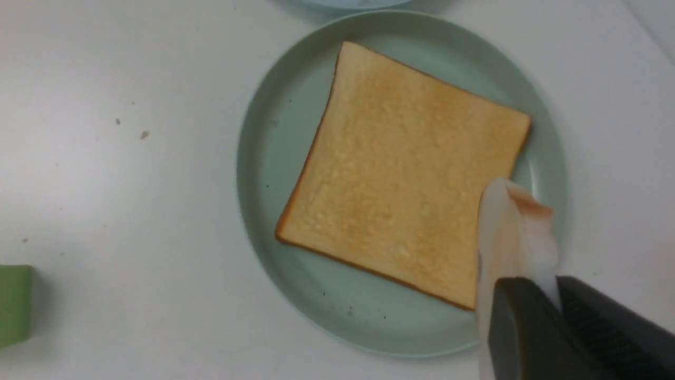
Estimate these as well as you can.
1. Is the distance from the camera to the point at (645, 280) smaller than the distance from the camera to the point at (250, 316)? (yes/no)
No
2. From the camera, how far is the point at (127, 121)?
Approximately 25 centimetres
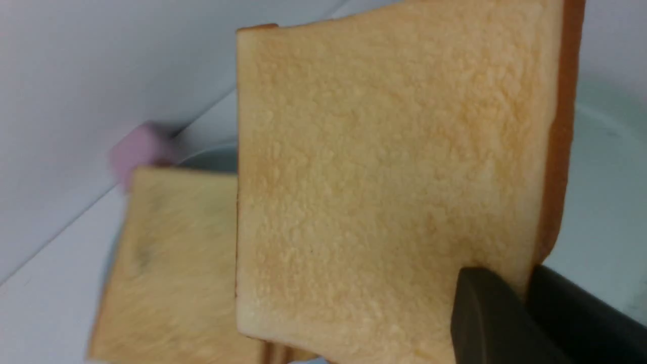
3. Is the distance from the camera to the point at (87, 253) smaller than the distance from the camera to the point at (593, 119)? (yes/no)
No
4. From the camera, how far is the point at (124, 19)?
Approximately 26 centimetres
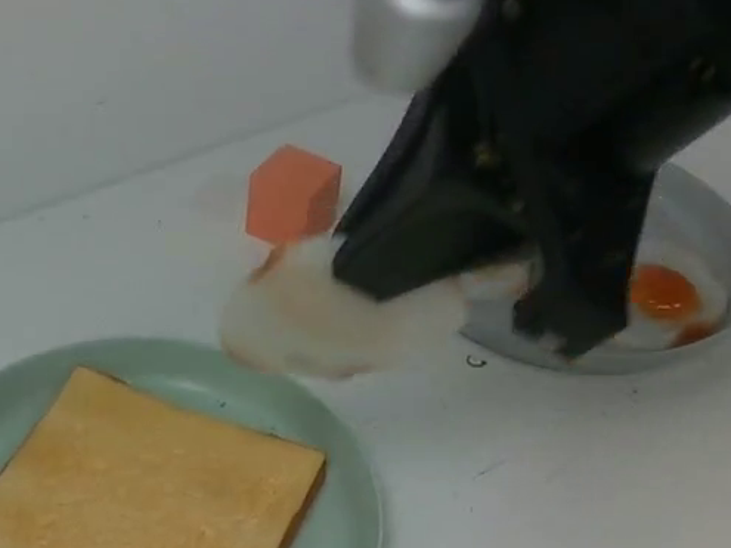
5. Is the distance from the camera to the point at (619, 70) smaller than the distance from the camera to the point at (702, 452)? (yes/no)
Yes
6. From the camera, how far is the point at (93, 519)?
Approximately 49 centimetres
